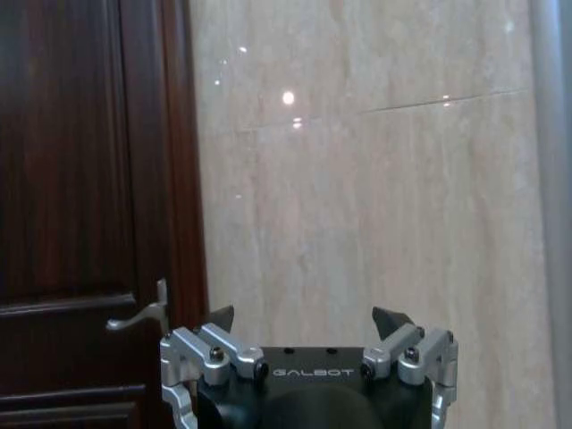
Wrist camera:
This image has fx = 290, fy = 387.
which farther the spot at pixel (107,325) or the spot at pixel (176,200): the spot at pixel (107,325)
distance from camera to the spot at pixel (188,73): 43.8 cm
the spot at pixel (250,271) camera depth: 44.5 cm
